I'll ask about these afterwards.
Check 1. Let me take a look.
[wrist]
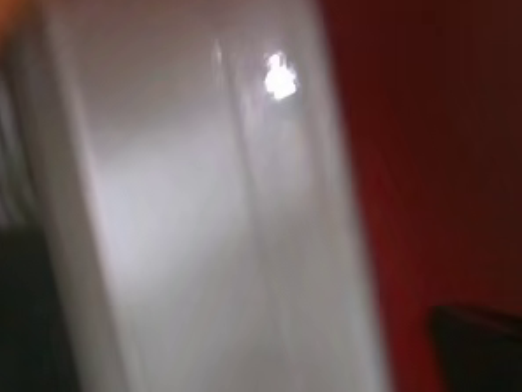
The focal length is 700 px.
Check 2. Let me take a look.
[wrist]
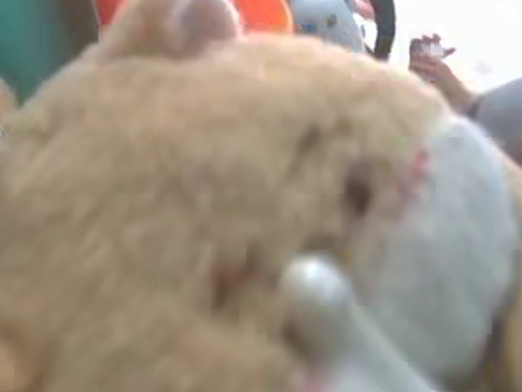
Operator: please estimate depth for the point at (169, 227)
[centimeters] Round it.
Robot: 6 centimeters
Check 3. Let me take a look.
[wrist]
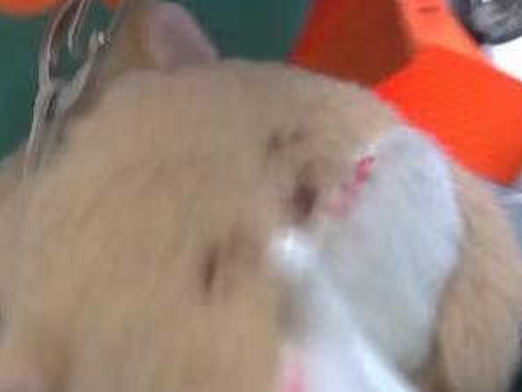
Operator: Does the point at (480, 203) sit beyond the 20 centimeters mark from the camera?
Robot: No
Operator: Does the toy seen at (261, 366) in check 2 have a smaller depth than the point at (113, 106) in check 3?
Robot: Yes
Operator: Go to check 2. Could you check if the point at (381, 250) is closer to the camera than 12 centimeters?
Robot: Yes
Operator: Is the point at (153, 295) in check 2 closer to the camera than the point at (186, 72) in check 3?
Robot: Yes
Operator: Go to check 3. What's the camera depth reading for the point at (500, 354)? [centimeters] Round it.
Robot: 7 centimeters
